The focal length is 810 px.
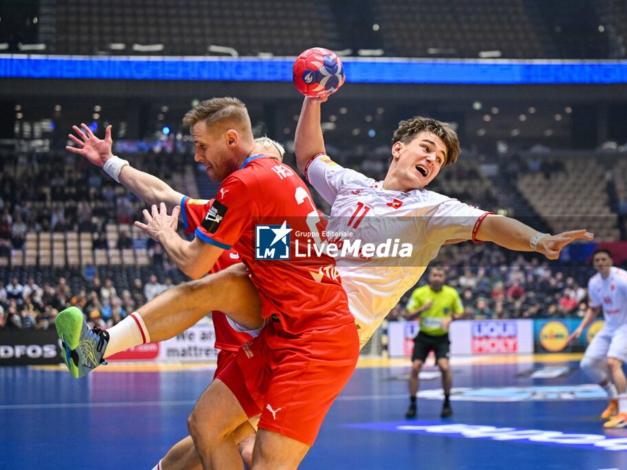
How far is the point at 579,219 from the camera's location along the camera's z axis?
101 feet

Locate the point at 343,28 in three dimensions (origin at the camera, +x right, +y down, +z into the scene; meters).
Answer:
(1.24, -8.43, 32.87)

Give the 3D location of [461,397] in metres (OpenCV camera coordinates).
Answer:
(2.40, 2.65, 13.08)

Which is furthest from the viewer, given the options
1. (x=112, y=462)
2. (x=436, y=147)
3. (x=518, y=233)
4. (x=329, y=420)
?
(x=329, y=420)

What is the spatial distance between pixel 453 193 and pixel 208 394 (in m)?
27.8

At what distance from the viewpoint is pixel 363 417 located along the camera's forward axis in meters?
11.2

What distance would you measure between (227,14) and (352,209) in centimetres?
2852

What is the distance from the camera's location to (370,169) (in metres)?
32.3

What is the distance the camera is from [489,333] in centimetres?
2153

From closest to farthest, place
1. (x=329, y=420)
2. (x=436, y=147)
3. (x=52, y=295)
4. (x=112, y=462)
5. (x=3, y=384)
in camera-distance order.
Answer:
(x=436, y=147) → (x=112, y=462) → (x=329, y=420) → (x=3, y=384) → (x=52, y=295)

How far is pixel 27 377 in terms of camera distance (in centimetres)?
1672

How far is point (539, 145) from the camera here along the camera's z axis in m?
40.0

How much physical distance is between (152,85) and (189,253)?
27.0 metres

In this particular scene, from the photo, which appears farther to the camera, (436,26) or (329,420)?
(436,26)

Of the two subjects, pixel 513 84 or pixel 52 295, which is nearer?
pixel 52 295

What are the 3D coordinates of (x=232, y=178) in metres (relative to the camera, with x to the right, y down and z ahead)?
(-0.41, -0.29, 4.06)

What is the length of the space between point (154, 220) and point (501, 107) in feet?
107

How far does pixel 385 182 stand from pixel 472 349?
1722cm

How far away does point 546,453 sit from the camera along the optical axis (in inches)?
328

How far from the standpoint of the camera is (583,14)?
33699 millimetres

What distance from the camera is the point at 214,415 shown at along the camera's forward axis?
430 cm

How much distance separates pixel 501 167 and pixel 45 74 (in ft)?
60.8

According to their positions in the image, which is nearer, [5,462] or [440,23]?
[5,462]
